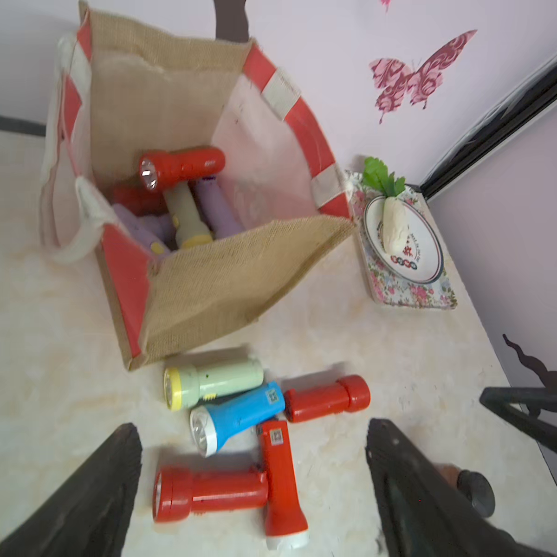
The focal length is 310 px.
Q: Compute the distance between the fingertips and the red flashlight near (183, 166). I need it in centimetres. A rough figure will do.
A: 36
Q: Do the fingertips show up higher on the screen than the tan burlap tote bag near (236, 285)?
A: no
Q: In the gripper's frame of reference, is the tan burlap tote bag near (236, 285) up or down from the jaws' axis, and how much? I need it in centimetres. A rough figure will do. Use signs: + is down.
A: 5
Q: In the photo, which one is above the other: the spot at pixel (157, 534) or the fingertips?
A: the fingertips
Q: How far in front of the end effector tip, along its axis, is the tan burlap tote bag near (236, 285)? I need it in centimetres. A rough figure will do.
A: 18
